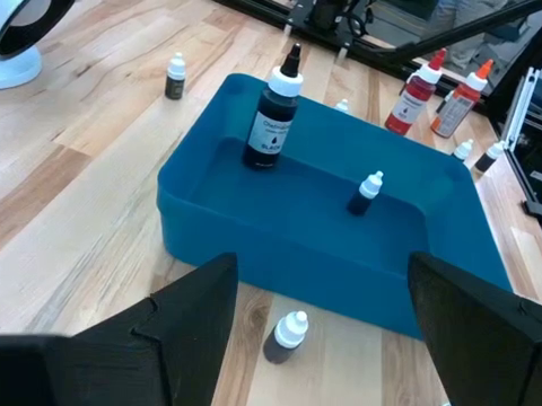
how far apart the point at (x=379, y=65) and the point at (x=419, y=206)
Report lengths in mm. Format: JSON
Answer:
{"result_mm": 382}
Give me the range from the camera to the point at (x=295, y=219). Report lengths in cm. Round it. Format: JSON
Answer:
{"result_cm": 34}
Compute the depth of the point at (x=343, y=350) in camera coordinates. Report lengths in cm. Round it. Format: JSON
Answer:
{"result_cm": 26}
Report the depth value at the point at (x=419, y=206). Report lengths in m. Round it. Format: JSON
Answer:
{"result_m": 0.40}
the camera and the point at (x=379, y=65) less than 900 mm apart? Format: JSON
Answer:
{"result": true}
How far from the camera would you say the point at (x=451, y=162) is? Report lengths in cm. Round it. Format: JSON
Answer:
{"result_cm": 37}
